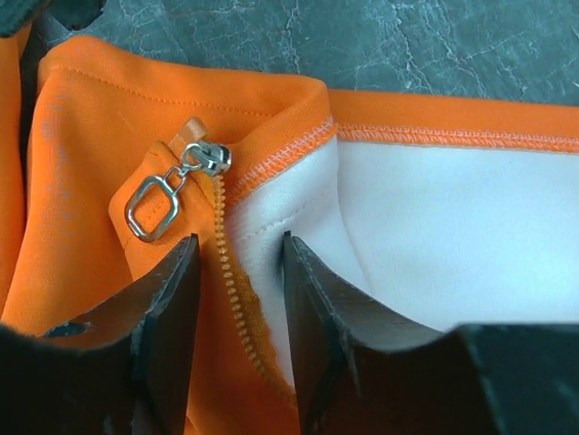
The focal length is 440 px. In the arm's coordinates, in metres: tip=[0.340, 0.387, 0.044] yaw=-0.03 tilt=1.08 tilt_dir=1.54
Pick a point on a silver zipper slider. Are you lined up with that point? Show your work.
Silver zipper slider: at (208, 158)
Where the gripper would land, going straight down: (240, 245)
Offset right in the picture ≈ -0.010 m
Offset up in the picture ≈ 0.027 m
Picture right, in the arm's axes = (cos(yaw), sin(yaw)) = (cos(-0.03), sin(-0.03)) = (1.000, -0.030)
Picture up, in the arm's axes = (-sin(yaw), cos(yaw)) = (0.030, 1.000)
Move = offset right * picture right + offset up * picture up = -0.010 * (1.000, -0.030) + 0.027 * (0.030, 1.000) = (-0.009, 0.027) m
New position = tip + move = (0.340, 0.387) + (-0.009, 0.027) = (0.331, 0.414) m
Length of the move = sqrt((-0.009)^2 + 0.027^2) = 0.028 m
Lined up (within 0.02 m)? 0.028 >= 0.02, so no
